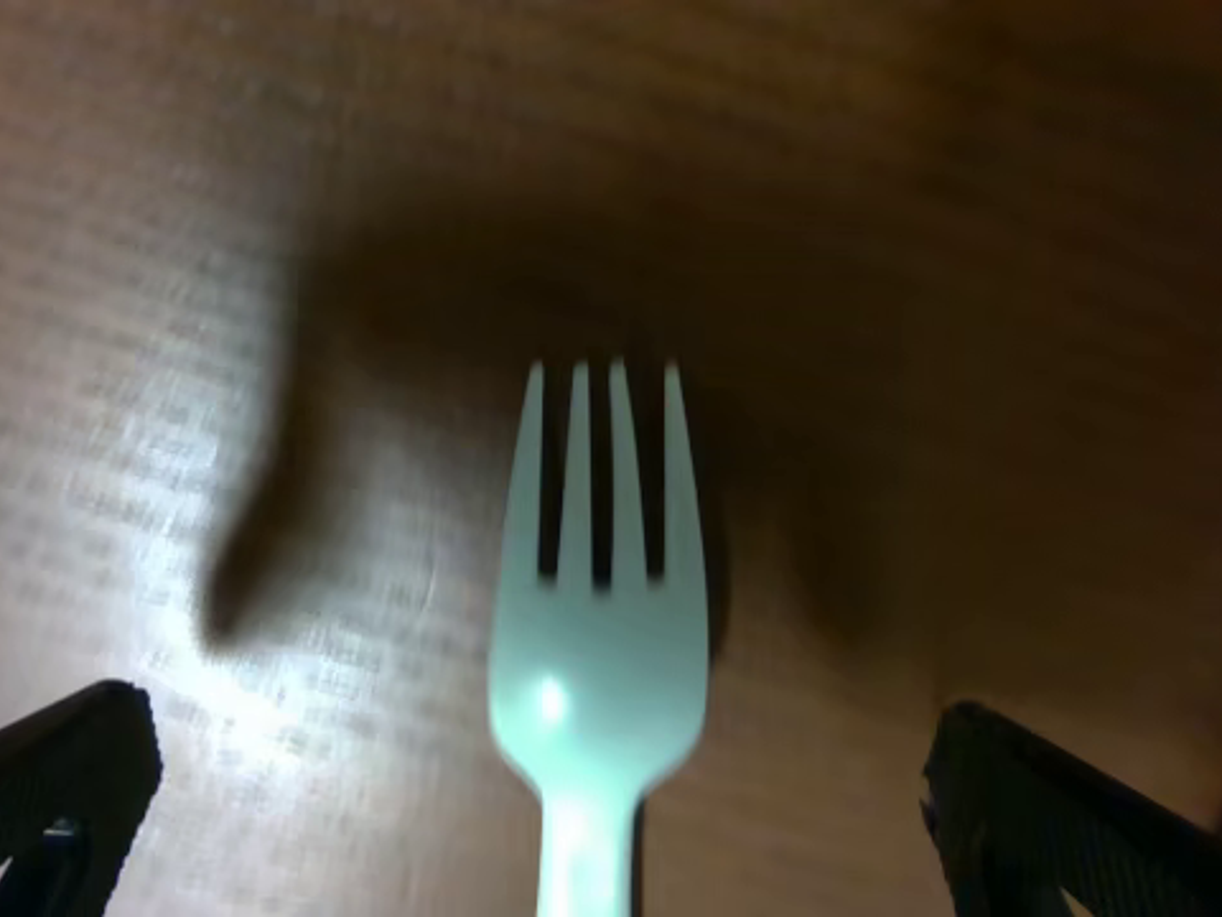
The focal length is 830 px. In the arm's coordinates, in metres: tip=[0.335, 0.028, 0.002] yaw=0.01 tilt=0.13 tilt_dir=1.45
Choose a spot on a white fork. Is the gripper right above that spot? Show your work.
White fork: pixel (596, 648)
Spot straight below the gripper: (532, 738)
Error right in the image ≈ 0.008 m
Error up in the image ≈ 0.011 m
Image right, in the arm's axes = (cos(yaw), sin(yaw)) = (cos(0.01), sin(0.01)) = (1.000, 0.010)
Image up, in the arm's axes = (-sin(yaw), cos(yaw)) = (-0.010, 1.000)
Move = error right · image right + error up · image up = 0.008 · (1.000, 0.010) + 0.011 · (-0.010, 1.000) = (0.008, 0.011) m
Goal = tip + move = (0.335, 0.028) + (0.008, 0.011) = (0.343, 0.039) m
Distance to move = √(0.008² + 0.011²) = 0.014 m
Lined up (within 0.02 m)? 0.014 < 0.02, so yes
